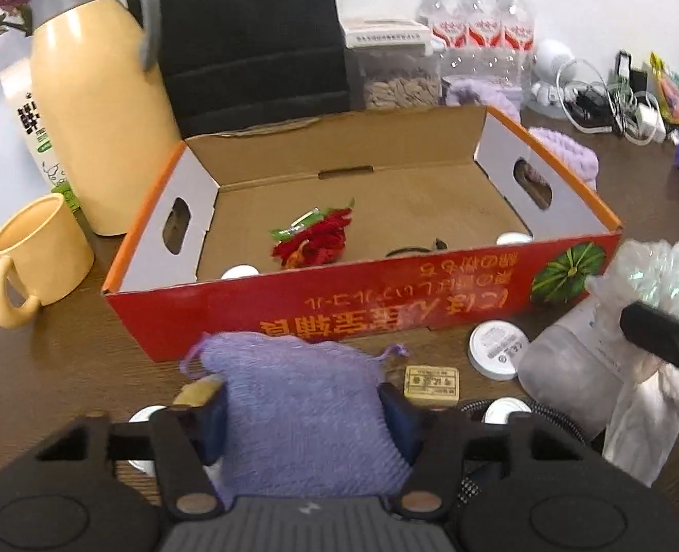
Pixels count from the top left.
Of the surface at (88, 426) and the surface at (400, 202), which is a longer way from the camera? surface at (400, 202)
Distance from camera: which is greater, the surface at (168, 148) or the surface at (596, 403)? surface at (168, 148)
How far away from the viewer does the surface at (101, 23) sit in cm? 25
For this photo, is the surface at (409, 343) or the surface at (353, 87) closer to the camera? surface at (409, 343)
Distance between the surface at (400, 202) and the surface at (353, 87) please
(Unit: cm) 23
